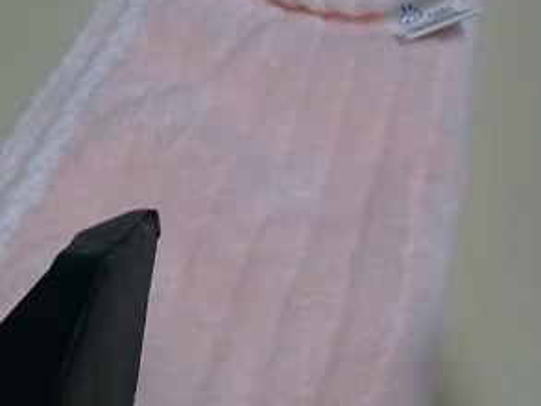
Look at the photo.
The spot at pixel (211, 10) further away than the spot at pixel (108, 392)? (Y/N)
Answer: Y
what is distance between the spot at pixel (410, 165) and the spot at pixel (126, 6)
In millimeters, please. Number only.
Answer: 111
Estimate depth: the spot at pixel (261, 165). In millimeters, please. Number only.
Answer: 209
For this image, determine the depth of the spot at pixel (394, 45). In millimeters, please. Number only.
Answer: 238
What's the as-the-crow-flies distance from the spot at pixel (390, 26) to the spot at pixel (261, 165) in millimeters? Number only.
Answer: 74
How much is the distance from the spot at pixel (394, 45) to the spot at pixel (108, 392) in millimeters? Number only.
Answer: 172
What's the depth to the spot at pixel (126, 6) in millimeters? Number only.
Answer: 245
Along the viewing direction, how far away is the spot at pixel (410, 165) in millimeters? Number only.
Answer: 214
